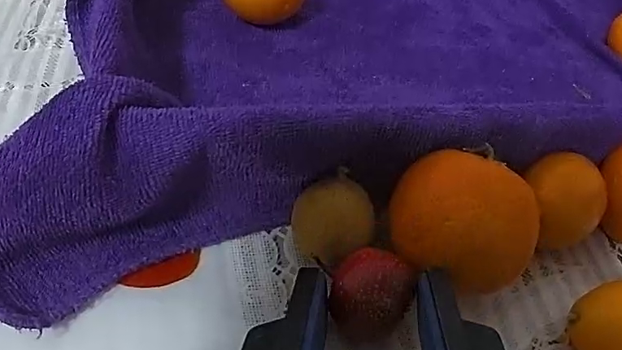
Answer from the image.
Going by the picture, should the purple towel at pixel (449, 23) be shifted left or right to make it less off-centre?

left

Hit the large orange at pixel (462, 214) from its left side, as seen in the image: would it move toward the picture's middle?

no

